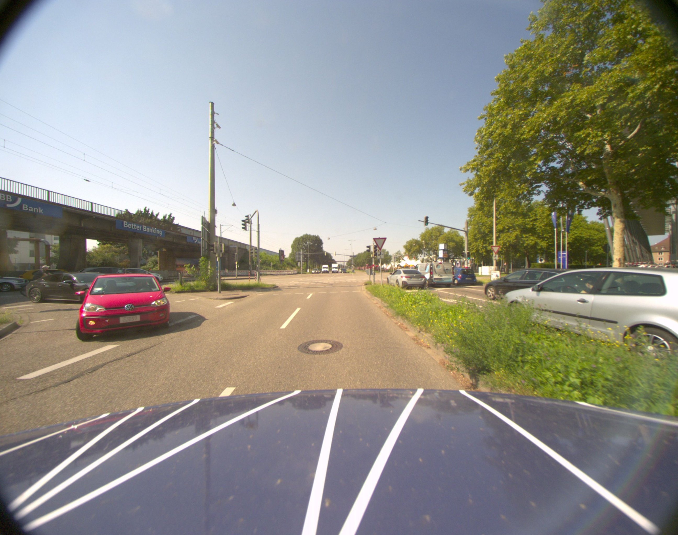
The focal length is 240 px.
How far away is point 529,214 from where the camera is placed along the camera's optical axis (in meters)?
41.1

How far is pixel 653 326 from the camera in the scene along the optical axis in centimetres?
332

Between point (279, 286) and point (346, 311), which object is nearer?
point (346, 311)

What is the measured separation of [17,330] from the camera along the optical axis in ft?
23.1

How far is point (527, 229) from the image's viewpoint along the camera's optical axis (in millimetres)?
45390

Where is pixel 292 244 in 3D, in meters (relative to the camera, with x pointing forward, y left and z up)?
(79.60, 16.02, 8.47)

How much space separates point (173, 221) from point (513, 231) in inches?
2795

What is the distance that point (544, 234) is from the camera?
4082 centimetres

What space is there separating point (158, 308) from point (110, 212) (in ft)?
82.9

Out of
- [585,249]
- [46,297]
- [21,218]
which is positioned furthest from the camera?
[585,249]

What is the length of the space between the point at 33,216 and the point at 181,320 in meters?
21.3

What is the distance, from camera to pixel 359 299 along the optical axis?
12007 millimetres

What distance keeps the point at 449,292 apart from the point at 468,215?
37.1 meters

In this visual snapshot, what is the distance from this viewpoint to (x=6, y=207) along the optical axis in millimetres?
15488

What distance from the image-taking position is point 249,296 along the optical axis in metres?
13.5

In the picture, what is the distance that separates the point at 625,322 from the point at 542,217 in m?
47.7

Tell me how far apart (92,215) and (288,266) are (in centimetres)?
4940

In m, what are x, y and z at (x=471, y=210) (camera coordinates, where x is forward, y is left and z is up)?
(47.88, -26.42, 11.92)

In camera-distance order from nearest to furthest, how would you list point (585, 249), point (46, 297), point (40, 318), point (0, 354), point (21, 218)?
1. point (0, 354)
2. point (40, 318)
3. point (46, 297)
4. point (21, 218)
5. point (585, 249)

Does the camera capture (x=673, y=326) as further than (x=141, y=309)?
No

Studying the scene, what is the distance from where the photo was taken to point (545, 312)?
4.93 meters

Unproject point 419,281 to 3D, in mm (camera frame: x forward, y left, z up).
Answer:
(15100, -5046, -724)
